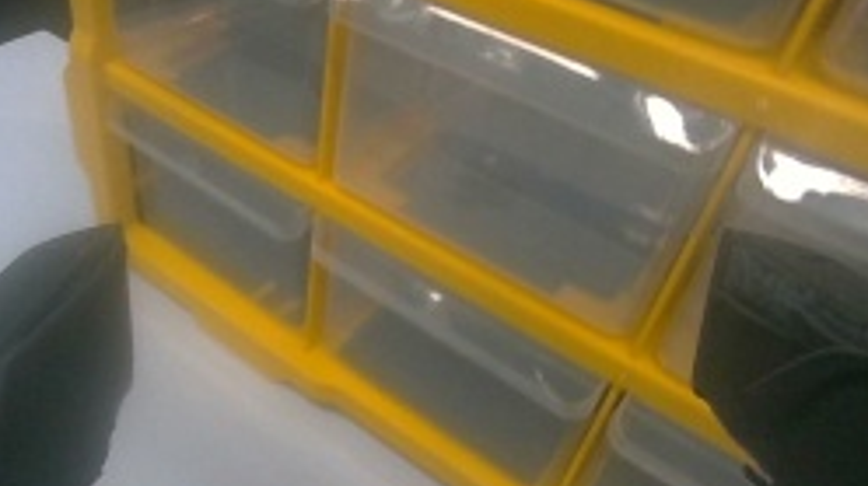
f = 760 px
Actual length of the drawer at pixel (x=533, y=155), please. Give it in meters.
around 0.112 m

